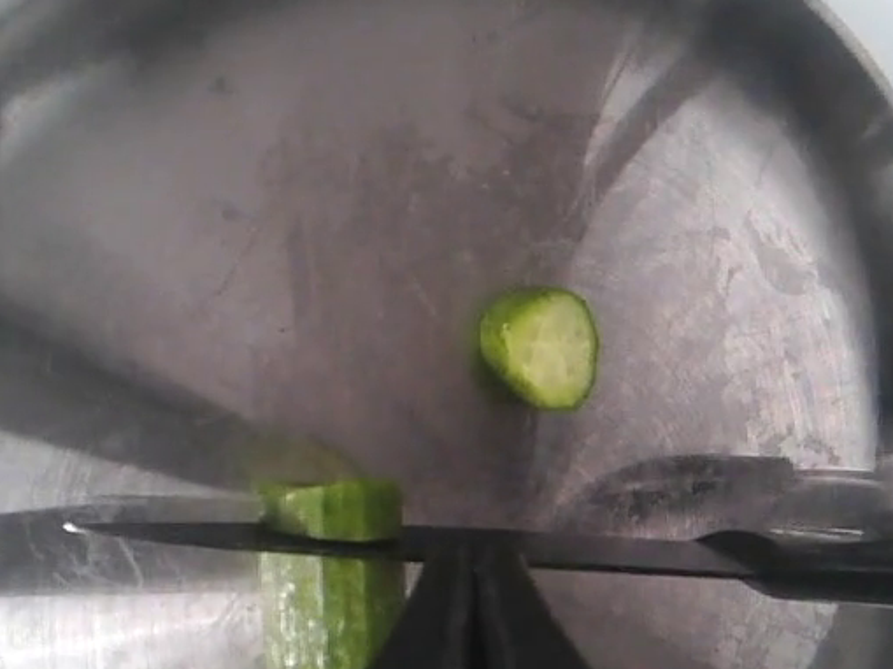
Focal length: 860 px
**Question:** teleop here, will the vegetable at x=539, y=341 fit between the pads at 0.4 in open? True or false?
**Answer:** false

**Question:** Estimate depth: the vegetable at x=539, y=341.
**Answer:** 0.158 m

